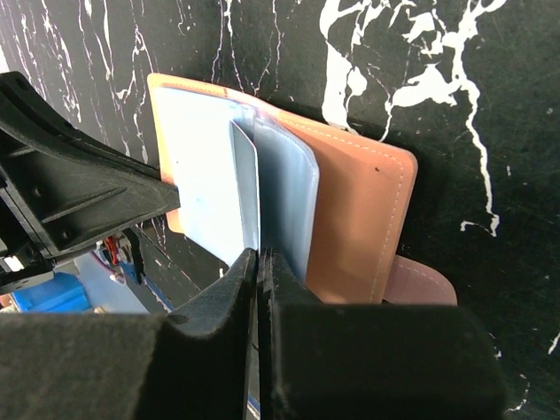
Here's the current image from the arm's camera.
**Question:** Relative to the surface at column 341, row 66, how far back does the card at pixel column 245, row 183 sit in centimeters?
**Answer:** 5

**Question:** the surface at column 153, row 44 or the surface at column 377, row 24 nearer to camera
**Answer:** surface at column 377, row 24

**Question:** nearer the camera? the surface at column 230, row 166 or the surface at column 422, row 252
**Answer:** surface at column 422, row 252

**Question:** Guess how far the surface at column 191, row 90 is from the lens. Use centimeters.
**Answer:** 18

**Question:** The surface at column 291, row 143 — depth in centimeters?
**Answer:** 13

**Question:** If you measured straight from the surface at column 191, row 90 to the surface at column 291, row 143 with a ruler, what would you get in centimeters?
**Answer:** 7

